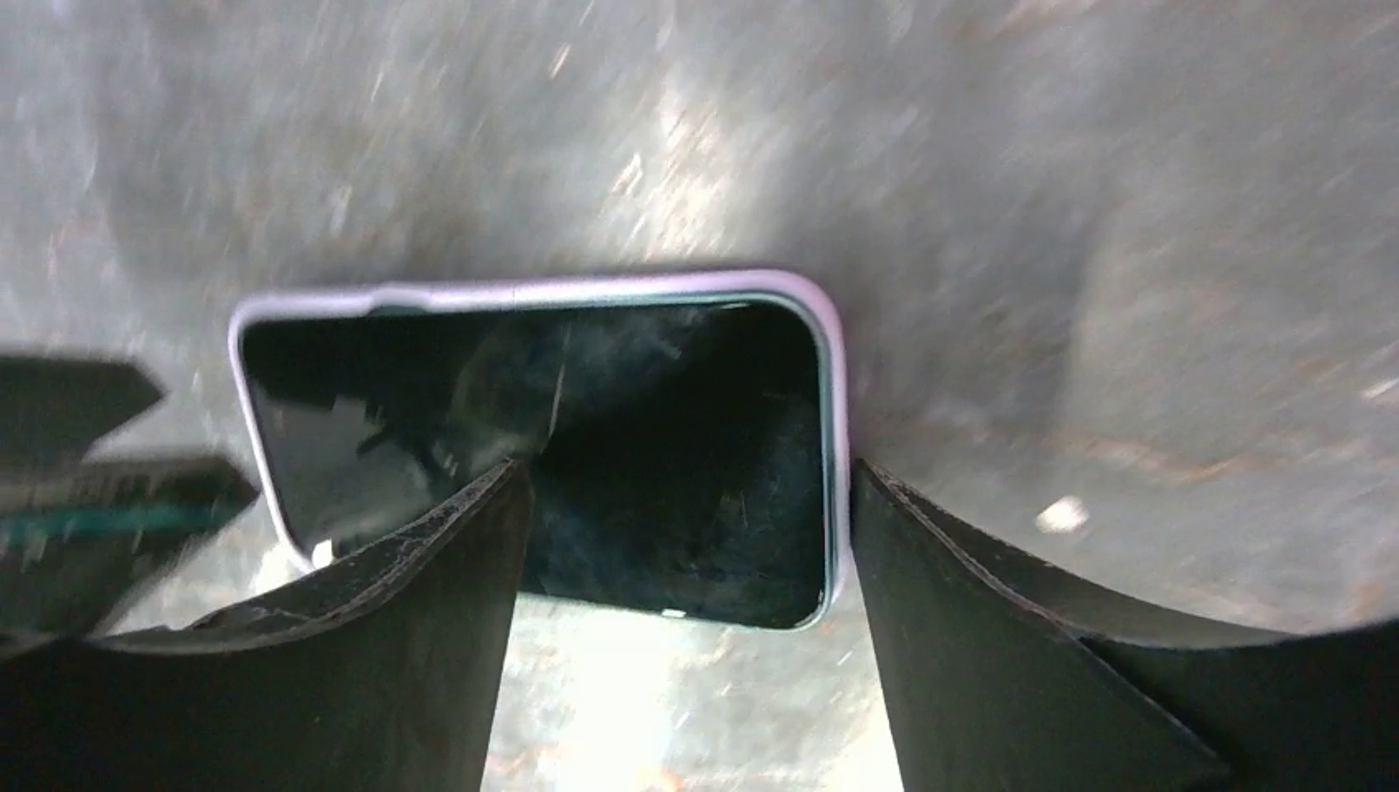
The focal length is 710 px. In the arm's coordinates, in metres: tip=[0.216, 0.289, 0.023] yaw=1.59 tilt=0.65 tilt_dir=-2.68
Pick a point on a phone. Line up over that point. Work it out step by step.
Phone: pixel (654, 383)
Going straight down, the gripper lands at: (695, 470)
Error right in the picture ≈ -0.009 m
Error up in the picture ≈ 0.019 m
Picture right, in the arm's axes = (cos(yaw), sin(yaw)) = (cos(1.59), sin(1.59)) = (-0.019, 1.000)
Picture up, in the arm's axes = (-sin(yaw), cos(yaw)) = (-1.000, -0.019)
Move = error right × picture right + error up × picture up = -0.009 × (-0.019, 1.000) + 0.019 × (-1.000, -0.019) = (-0.019, -0.009) m
Goal = tip + move = (0.216, 0.289) + (-0.019, -0.009) = (0.197, 0.280) m
Length of the move = √((-0.019)² + (-0.009)²) = 0.021 m
Lined up before moving (within 0.02 m)? 0.021 ≥ 0.02, so no
